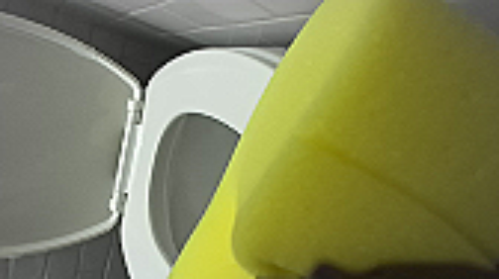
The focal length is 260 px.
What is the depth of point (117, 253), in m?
0.840
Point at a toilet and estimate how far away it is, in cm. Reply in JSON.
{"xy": [117, 149], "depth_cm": 47.9}
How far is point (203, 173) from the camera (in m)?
0.542
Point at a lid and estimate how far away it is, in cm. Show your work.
Pixel: (69, 93)
Endpoints: (69, 40), (69, 241)
Size in pixels = 241 - 40 = 201 px
True size: about 34.3 cm
Distance = focal length * true size / size in pixels = 260 * 34.3 / 201 = 44.4 cm
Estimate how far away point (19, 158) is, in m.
0.419
